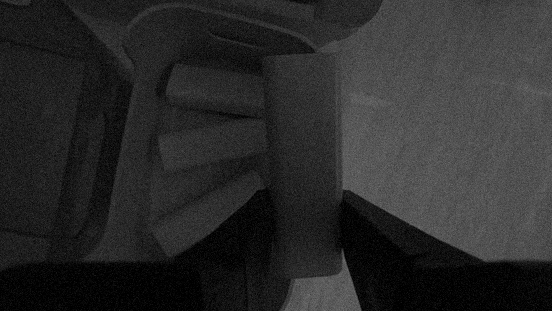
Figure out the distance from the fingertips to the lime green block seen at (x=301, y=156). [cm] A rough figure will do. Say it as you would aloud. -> Three centimetres
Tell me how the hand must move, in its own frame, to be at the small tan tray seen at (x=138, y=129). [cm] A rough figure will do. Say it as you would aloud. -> Left: nine centimetres, then up: one centimetre, then forward: six centimetres
